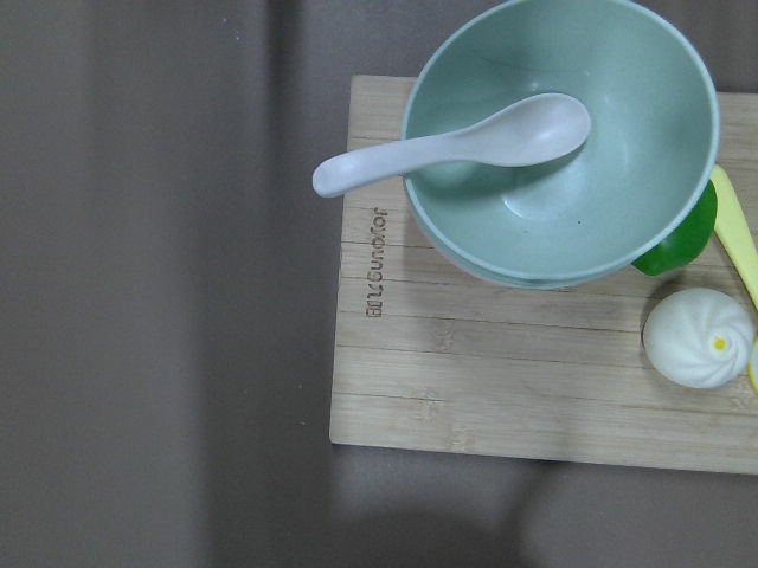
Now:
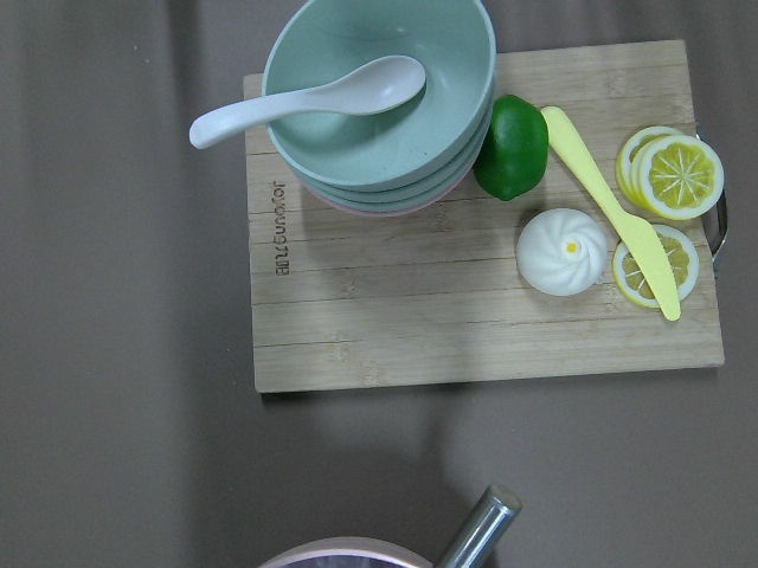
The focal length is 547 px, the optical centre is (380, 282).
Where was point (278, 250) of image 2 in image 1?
[372, 288]
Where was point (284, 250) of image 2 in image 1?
[378, 289]
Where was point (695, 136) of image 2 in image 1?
out of view
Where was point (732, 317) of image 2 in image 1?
out of view
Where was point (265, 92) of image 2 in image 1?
[406, 132]
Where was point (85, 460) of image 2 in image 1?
[134, 486]
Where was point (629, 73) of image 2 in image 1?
out of view
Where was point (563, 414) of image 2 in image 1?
[661, 507]
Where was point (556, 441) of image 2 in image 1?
[649, 535]
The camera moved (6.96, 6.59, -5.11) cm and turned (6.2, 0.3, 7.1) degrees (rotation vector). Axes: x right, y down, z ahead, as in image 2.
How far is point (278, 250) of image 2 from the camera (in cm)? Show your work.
In image 1: (372, 288)
Lens distortion: small
Corrected for the turn = (372, 288) rotated by (-6.2, -0.3, -7.1) degrees = (374, 348)
Parallax in y = 348 − 250 = 98 px
Pixels from centre = 348 − 282 = 66 px
Depth = (focal length × move down − pixels from centre × move ahead) / parallax = (547 × 6.59 − 66 × (-5.11)) / 98 = (3604.73 − (-337.26)) / 98 = 3941.99 / 98 = 40.2 cm
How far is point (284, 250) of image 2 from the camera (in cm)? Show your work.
In image 1: (378, 289)
Lens distortion: small
Corrected for the turn = (378, 289) rotated by (-6.2, -0.3, -7.1) degrees = (380, 349)
Parallax in y = 349 − 250 = 99 px
Pixels from centre = 349 − 282 = 67 px
Depth = (focal length × move down − pixels from centre × move ahead) / parallax = (547 × 6.59 − 67 × (-5.11)) / 99 = (3604.73 − (-342.37)) / 99 = 3947.1 / 99 = 39.9 cm
